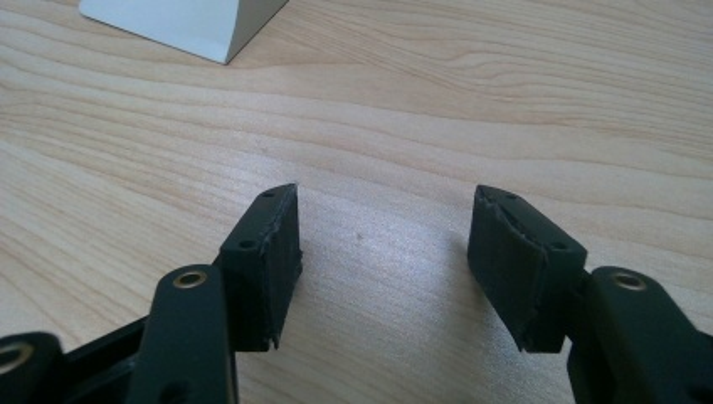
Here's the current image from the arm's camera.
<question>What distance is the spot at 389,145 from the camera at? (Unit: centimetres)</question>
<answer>12.9 centimetres</answer>
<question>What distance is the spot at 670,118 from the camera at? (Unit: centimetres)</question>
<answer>13.6 centimetres</answer>
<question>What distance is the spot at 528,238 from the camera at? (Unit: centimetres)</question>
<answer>7.0 centimetres</answer>
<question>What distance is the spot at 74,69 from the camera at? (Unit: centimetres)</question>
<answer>14.8 centimetres</answer>
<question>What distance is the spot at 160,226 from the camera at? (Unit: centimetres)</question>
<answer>11.3 centimetres</answer>
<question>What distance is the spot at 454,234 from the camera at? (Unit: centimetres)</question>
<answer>11.2 centimetres</answer>
